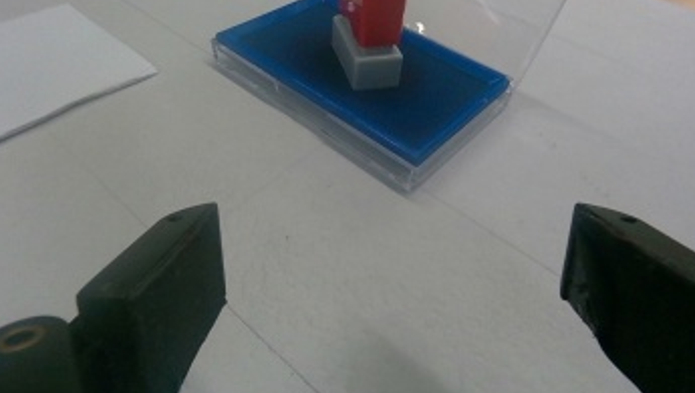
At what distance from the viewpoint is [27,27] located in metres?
0.255

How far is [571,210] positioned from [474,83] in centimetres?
7.8

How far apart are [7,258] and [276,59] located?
14.2 cm

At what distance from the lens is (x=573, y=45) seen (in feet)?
0.926

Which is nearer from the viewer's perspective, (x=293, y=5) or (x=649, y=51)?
(x=293, y=5)

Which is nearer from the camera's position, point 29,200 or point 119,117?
point 29,200

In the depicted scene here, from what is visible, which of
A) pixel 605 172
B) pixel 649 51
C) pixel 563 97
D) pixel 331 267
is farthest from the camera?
pixel 649 51

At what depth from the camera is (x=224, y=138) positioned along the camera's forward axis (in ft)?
0.674

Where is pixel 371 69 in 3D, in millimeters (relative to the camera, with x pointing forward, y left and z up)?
(205, -11, 59)

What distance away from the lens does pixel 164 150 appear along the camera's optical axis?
198 mm

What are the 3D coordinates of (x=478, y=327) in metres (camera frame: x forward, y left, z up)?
(0.152, -0.046, -0.046)

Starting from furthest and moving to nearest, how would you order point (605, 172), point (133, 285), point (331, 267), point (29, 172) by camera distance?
point (605, 172) → point (29, 172) → point (331, 267) → point (133, 285)

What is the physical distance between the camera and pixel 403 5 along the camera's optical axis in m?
0.188

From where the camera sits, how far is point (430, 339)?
14.8 centimetres

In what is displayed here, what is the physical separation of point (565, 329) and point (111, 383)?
144mm

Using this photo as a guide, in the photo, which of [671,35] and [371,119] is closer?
[371,119]

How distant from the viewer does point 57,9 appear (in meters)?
0.271

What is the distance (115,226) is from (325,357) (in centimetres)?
9.6

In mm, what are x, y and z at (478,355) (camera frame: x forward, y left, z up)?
(145, -44, -54)

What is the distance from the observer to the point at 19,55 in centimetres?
23.6

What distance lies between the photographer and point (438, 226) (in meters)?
0.179

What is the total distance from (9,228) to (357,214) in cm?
13.3
